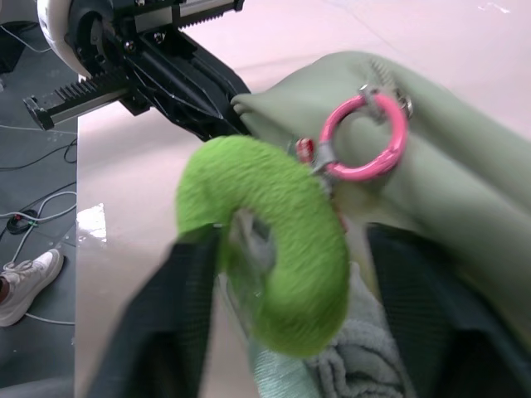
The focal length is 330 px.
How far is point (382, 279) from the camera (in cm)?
9.5
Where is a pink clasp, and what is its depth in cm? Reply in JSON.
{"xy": [386, 161], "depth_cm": 8.3}
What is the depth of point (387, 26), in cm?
43.2
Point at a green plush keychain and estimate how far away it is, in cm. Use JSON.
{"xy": [235, 173], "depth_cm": 9.1}
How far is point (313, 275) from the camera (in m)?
0.084
